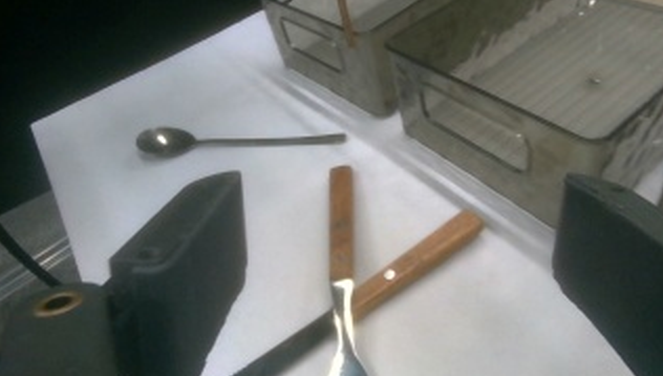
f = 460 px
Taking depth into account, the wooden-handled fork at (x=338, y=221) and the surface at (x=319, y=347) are 7.3cm apart.
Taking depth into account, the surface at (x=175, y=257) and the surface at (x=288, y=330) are 20.2cm apart.
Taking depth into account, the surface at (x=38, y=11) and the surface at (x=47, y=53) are 9.6cm apart.
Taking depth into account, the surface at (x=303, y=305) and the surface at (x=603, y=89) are 26.2cm apart.
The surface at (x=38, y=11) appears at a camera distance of 99.4cm.
